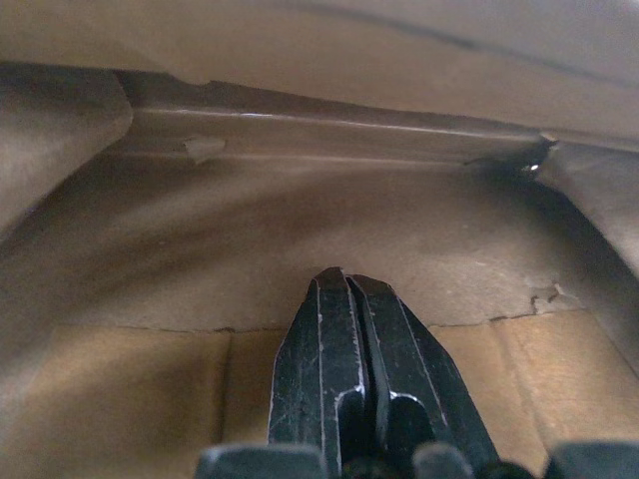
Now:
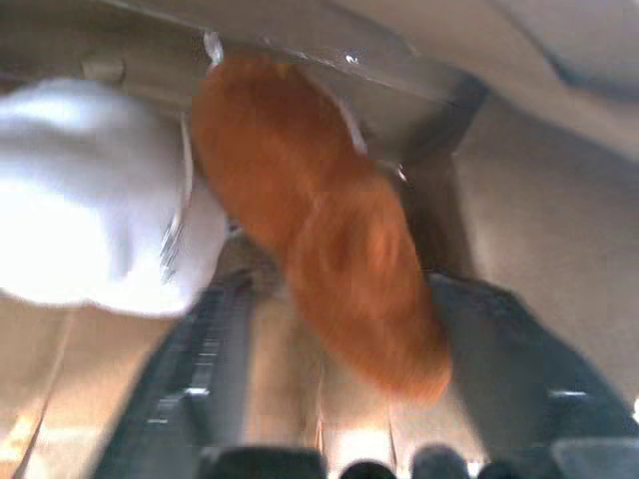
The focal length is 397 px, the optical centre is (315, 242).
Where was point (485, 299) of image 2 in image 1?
on the gripper
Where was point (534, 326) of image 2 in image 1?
on the gripper
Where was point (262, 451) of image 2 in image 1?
on the gripper
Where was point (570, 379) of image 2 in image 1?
on the gripper
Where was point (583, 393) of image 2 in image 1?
on the gripper
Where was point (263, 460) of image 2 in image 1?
on the gripper
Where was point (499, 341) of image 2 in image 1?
on the gripper
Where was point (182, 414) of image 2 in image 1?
on the gripper
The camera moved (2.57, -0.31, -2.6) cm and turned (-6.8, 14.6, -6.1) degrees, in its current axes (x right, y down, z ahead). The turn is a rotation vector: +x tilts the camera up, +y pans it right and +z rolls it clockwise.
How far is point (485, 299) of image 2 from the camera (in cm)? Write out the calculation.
Same point in image 1: it moves with the camera, so can't triangulate
Depth by eye ≈ 8.9 cm
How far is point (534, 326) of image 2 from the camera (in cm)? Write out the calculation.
Same point in image 1: it moves with the camera, so can't triangulate
Depth by eye ≈ 7.7 cm
